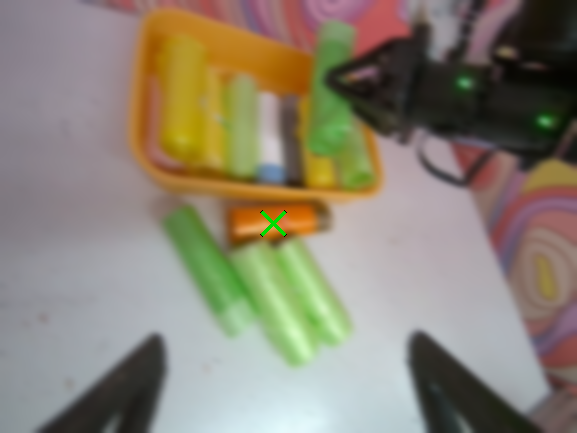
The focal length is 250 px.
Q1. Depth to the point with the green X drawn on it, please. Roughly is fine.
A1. 13 inches

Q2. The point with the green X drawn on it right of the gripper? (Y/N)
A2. N

